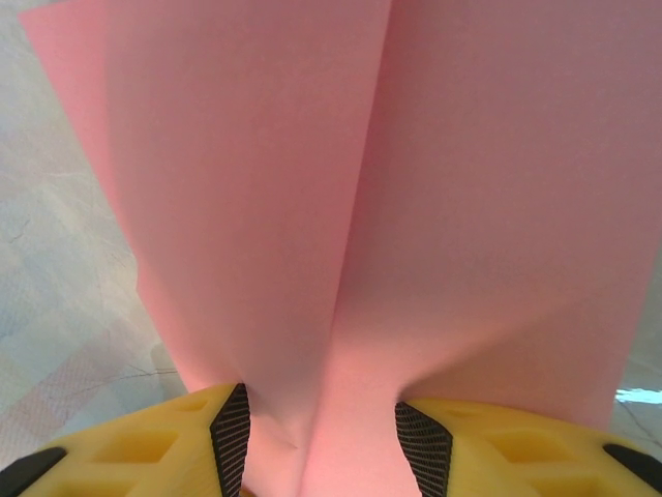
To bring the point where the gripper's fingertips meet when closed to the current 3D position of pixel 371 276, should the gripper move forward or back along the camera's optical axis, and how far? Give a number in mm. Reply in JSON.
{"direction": "back", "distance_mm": 24}

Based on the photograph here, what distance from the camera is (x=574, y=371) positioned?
6.4cm

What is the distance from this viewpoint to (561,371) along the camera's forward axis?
0.212ft

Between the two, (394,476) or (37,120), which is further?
(394,476)

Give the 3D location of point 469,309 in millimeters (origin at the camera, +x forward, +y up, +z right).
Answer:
(65, -10, 23)

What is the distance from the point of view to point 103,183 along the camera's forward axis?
0.247 ft

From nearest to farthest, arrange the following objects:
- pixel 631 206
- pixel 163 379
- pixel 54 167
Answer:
pixel 631 206, pixel 54 167, pixel 163 379

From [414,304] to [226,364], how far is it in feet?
0.15

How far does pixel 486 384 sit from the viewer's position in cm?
7.1

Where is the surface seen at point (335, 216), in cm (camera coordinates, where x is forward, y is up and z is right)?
(6.5, 0.5, 0.2)

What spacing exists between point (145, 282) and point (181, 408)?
0.03m

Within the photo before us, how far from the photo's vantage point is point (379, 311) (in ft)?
0.23

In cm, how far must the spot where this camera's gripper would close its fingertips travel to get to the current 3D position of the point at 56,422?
12.1

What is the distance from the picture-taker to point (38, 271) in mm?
97

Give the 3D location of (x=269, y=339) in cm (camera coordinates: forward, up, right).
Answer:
(8.1, -1.8, -1.1)

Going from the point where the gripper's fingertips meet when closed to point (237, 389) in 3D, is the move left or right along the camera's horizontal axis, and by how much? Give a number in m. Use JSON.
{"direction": "left", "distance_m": 0.020}

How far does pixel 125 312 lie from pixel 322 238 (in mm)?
54

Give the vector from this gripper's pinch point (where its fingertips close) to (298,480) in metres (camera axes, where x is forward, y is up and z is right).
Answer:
(0.010, -0.024, -0.009)

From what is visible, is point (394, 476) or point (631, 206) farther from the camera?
point (394, 476)

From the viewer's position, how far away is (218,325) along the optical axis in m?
0.08

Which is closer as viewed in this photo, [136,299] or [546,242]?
[546,242]

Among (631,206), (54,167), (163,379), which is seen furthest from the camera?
(163,379)

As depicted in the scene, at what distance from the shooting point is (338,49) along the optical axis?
53 mm

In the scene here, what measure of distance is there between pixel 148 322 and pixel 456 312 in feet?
0.22

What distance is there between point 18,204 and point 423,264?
8.4cm

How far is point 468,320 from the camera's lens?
66mm
